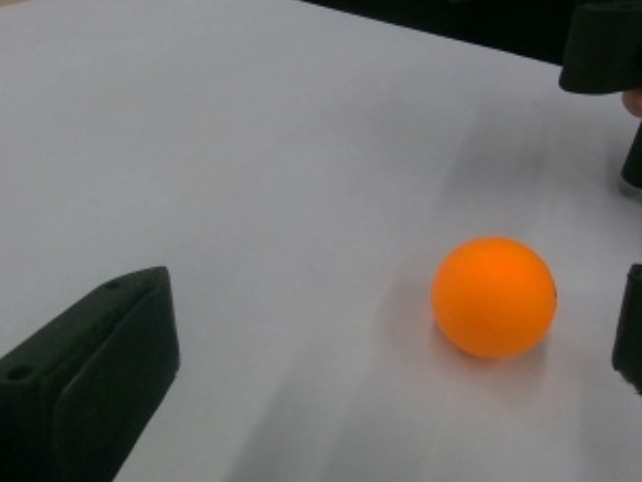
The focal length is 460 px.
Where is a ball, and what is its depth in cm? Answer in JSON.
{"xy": [491, 295], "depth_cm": 13.9}
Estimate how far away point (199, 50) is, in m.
0.33
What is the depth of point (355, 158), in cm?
24.6
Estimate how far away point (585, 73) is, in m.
0.13
